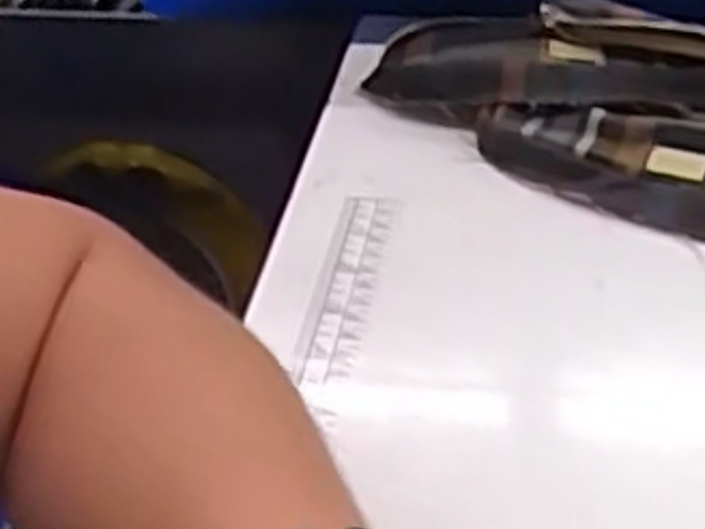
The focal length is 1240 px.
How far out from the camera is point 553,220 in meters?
0.512

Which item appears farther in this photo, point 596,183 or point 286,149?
point 286,149

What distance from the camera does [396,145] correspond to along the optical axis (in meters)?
0.567

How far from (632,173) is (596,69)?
6.0 centimetres

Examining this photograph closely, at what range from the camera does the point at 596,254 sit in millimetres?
495

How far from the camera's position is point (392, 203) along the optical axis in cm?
52.9

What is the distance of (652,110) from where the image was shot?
0.539 meters

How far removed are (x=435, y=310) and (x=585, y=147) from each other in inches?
4.53

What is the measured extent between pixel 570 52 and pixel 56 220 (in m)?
0.271

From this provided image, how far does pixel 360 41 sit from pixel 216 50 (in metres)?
0.265

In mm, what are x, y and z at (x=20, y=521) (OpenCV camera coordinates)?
(-95, 73, 370)

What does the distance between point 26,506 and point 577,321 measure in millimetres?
213

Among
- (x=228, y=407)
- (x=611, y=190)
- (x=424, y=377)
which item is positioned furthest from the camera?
(x=611, y=190)

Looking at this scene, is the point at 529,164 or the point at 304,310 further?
the point at 529,164

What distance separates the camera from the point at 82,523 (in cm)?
35.6

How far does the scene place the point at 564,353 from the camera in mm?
469

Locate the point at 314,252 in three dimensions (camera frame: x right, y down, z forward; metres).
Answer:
(-0.015, -0.005, 0.503)

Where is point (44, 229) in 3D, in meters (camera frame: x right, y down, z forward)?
(-0.095, -0.011, 0.394)

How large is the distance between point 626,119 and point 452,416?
0.165 m

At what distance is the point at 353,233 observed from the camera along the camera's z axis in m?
0.514

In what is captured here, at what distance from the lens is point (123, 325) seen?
376mm

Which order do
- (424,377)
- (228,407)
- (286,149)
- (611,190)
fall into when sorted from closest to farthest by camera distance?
(228,407) → (424,377) → (611,190) → (286,149)

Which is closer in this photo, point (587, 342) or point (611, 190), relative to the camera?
point (587, 342)
